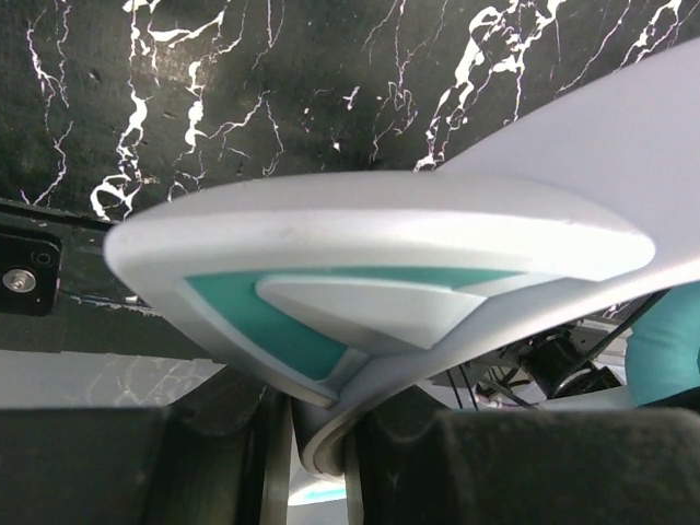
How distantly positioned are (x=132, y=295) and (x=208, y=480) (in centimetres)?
34.9

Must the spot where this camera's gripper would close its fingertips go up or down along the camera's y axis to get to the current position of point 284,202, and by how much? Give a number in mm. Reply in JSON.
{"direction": "up", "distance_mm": 26}

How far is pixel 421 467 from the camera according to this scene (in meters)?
0.039

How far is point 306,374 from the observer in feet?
0.250

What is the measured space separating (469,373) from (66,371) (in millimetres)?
423

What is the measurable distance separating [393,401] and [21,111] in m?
0.286

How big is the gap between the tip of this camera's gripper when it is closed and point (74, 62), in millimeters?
219

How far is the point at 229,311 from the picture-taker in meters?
0.061

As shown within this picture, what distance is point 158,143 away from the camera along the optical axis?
294 millimetres

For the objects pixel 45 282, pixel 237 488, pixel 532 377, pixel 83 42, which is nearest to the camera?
pixel 237 488

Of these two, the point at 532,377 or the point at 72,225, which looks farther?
the point at 532,377

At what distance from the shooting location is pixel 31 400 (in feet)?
1.284

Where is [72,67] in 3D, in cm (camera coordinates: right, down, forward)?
(-15.4, -10.9, 25.4)

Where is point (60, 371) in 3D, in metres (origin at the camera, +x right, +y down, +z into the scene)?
(-0.243, 0.091, 0.381)

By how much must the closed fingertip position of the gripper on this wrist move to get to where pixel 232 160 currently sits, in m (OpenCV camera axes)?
(-0.069, -0.088, 0.167)

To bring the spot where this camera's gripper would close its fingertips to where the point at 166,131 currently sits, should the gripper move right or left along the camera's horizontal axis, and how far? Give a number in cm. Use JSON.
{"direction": "left", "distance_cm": 10.4}

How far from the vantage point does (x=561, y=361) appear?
52.5 cm

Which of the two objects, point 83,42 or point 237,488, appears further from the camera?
point 83,42

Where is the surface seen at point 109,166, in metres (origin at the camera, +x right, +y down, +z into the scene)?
(-0.153, -0.061, 0.293)

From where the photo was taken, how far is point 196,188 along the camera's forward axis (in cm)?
32.0

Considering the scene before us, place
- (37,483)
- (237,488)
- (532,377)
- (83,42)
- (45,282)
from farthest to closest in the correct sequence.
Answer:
1. (532,377)
2. (45,282)
3. (83,42)
4. (237,488)
5. (37,483)

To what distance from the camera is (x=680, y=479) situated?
0.032 meters

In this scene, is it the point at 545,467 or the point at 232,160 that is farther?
the point at 232,160

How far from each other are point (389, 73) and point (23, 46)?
0.213m

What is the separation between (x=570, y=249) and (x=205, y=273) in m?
0.041

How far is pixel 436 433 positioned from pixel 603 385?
526 millimetres

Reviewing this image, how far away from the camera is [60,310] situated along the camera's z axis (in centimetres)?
34.5
